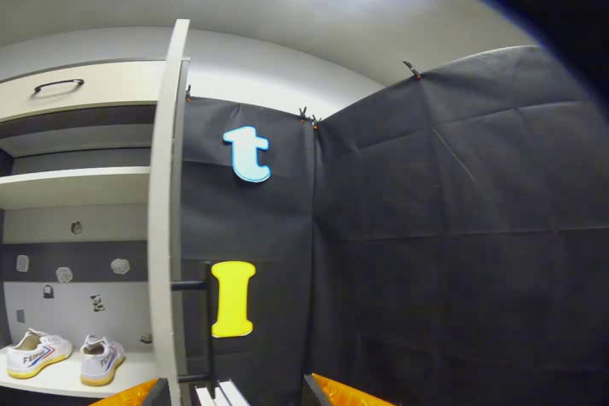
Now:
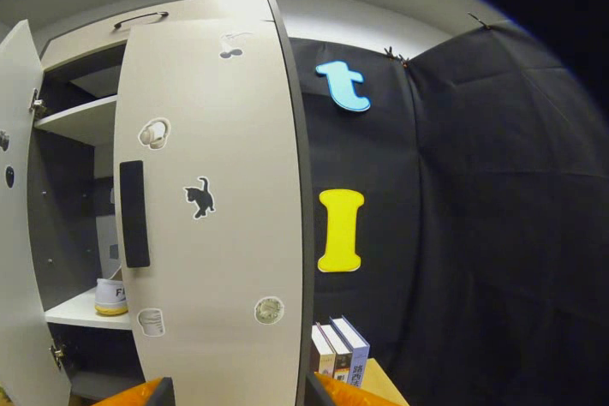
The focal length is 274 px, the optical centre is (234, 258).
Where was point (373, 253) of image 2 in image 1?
[264, 318]
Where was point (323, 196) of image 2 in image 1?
[215, 268]
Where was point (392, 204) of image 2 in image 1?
[284, 273]
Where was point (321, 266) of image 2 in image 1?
[214, 332]
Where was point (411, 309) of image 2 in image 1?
[306, 365]
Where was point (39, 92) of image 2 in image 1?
out of view
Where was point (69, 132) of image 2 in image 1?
out of view
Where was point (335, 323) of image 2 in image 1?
[221, 385]
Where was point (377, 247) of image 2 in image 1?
[268, 313]
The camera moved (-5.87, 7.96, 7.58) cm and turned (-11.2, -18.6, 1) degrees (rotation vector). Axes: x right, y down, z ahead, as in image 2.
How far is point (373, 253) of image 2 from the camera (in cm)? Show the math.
Same point in image 1: (264, 318)
Lens distortion: too large to triangulate
Depth ≈ 91.2 cm
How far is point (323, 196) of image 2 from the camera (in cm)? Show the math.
Same point in image 1: (215, 268)
Lens distortion: too large to triangulate
Depth ≈ 87.0 cm
